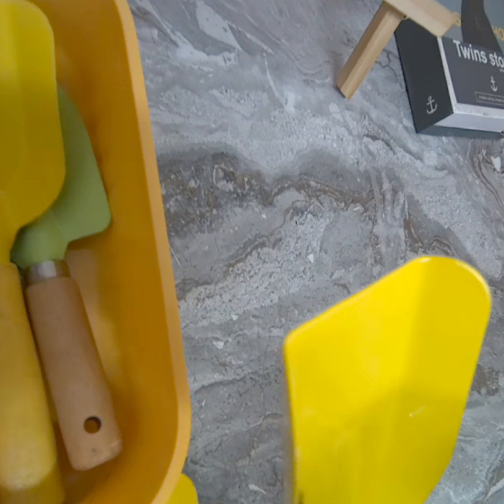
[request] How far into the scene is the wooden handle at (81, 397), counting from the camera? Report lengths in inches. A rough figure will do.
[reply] 7 inches
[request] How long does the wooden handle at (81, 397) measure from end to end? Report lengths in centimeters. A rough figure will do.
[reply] 8 centimeters
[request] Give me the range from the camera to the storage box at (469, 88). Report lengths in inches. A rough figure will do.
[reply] 15 inches
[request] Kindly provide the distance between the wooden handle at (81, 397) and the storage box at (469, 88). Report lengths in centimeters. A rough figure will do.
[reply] 39 centimeters
